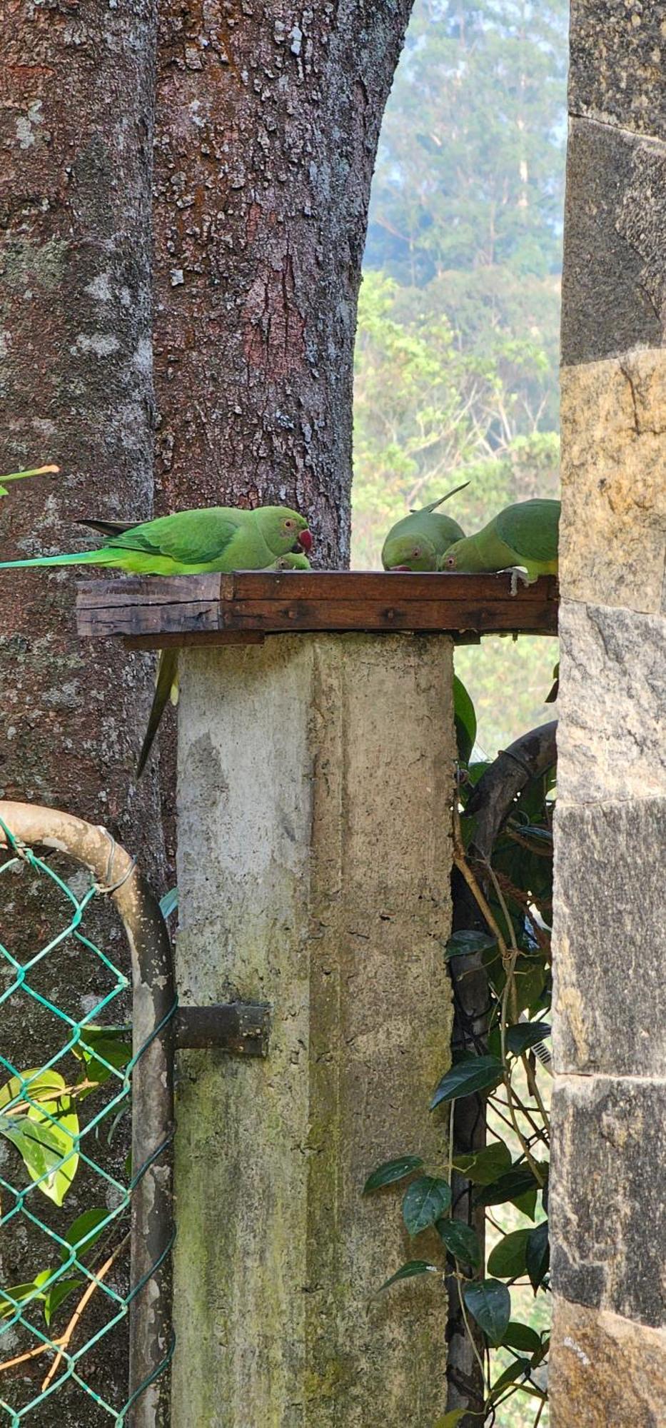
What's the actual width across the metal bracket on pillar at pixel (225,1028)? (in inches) Around 1.7in across.
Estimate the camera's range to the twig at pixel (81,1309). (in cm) The depth is 230.7cm.
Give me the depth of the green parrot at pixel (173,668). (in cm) I'd say 241.6cm.
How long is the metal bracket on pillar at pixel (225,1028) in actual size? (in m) It comes to about 0.089m.
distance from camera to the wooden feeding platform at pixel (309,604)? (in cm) That's 214.6cm.
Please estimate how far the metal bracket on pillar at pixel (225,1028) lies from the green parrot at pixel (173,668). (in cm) Roughly 41.6cm.
